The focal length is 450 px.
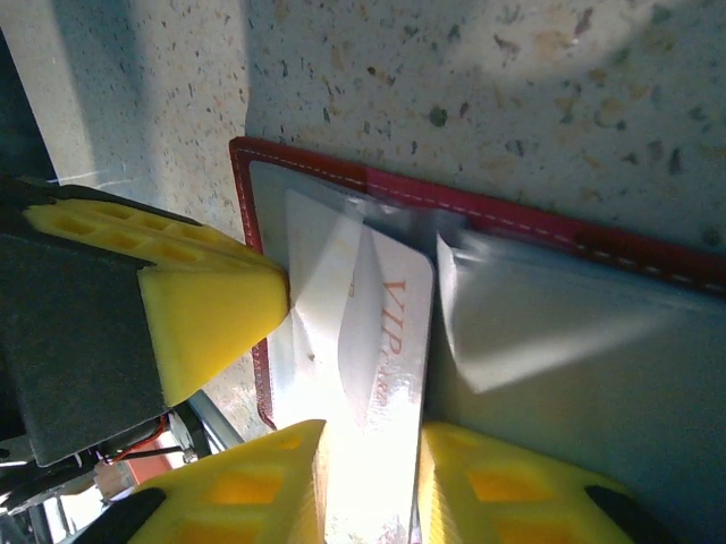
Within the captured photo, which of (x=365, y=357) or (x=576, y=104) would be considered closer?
(x=576, y=104)

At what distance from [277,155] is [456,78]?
0.057m

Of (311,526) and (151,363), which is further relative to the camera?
(151,363)

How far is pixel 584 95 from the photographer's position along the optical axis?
0.180ft

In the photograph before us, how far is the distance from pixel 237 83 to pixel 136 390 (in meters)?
0.082

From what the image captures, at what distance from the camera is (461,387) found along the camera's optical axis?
8.3 cm

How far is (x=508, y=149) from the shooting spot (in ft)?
0.214

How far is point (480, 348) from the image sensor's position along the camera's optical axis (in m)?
0.076

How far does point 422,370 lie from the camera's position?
86 mm

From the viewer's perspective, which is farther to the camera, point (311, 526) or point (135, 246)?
point (135, 246)

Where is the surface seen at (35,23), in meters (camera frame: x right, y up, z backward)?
(-0.224, 0.173, -0.301)

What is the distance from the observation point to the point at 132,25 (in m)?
0.164

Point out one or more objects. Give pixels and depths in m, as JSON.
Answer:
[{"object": "pale pink card", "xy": [386, 329], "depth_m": 0.091}, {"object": "card holder", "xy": [477, 210], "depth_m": 0.071}]

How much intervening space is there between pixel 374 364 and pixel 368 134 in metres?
0.049

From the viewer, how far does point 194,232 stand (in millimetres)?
129

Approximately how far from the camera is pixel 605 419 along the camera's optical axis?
64 millimetres

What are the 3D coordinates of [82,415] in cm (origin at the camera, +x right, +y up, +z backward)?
(-6.5, -3.2, -10.1)
